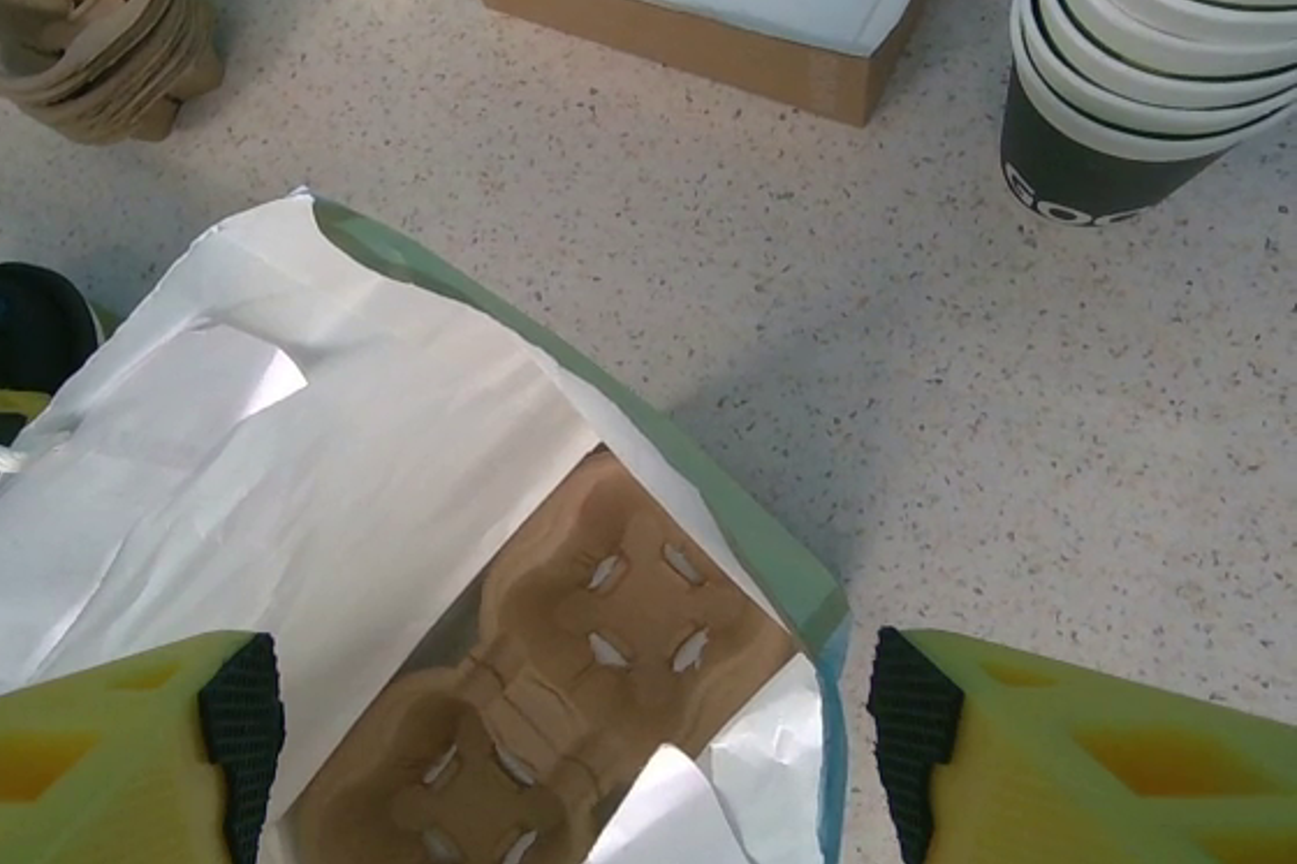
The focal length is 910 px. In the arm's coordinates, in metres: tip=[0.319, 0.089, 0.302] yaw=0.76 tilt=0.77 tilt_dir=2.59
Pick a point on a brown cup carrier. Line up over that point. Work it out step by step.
Brown cup carrier: pixel (580, 698)
Where the gripper would land: (753, 615)
Offset right in the image: about -0.069 m
Offset up in the image: about -0.031 m
Image right, in the arm's axes = (cos(yaw), sin(yaw)) = (cos(0.76), sin(0.76)) = (0.725, 0.689)
Image up, in the arm's axes = (-sin(yaw), cos(yaw)) = (-0.689, 0.725)
Move = offset right * image right + offset up * image up = -0.069 * (0.725, 0.689) + (-0.031) * (-0.689, 0.725) = (-0.029, -0.070) m
New position = tip + move = (0.319, 0.089) + (-0.029, -0.070) = (0.290, 0.019) m
Distance to move = sqrt((-0.029)^2 + (-0.070)^2) = 0.076 m
Lined up before moving (within 0.02 m)? 0.076 >= 0.02, so no
